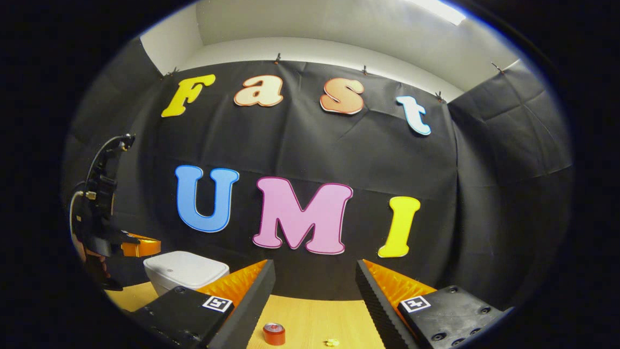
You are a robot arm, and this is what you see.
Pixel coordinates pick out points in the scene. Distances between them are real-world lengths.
### I'd like to know the distance between pixel (444, 228) and pixel (453, 234). Reply in plain English.
About 0.103 m.

### Would pixel (450, 153) be more than 0.3 m from the camera in this shot? Write 1 for yes and 0 for no.
1

### Guess how far pixel (444, 228) is from the lens. Reply in plain English.
Its depth is about 0.612 m.

